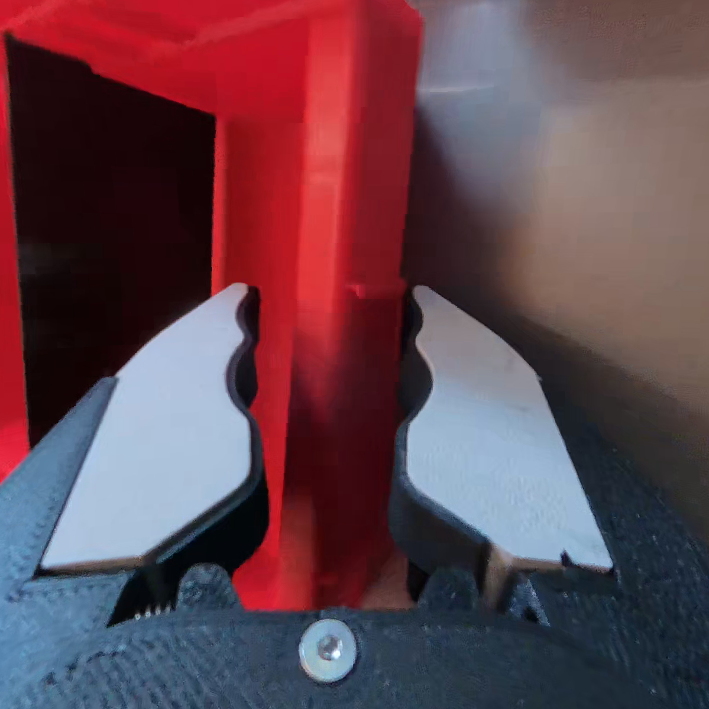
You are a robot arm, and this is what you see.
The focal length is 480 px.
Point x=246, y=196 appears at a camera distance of 0.176 meters.
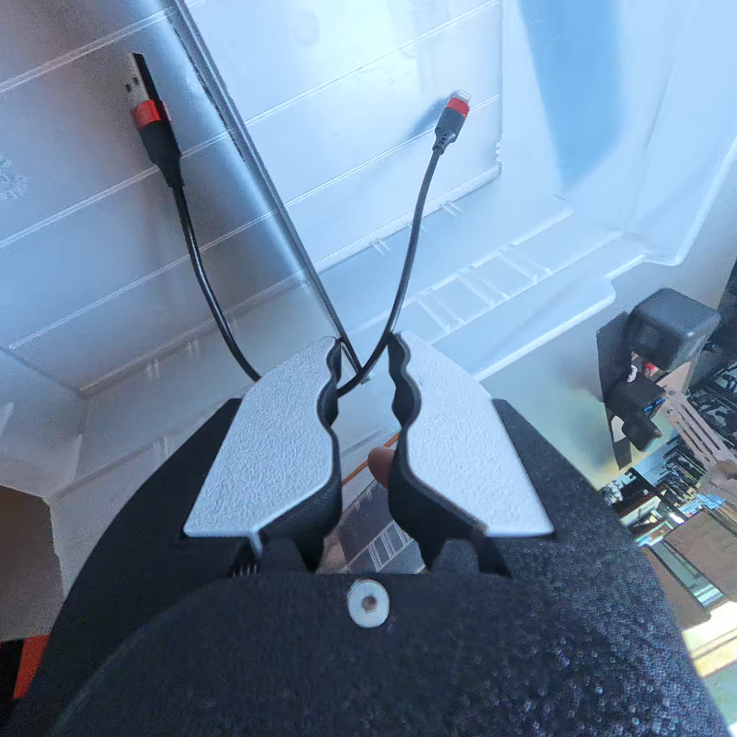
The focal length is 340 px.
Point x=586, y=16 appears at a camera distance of 0.133 meters.
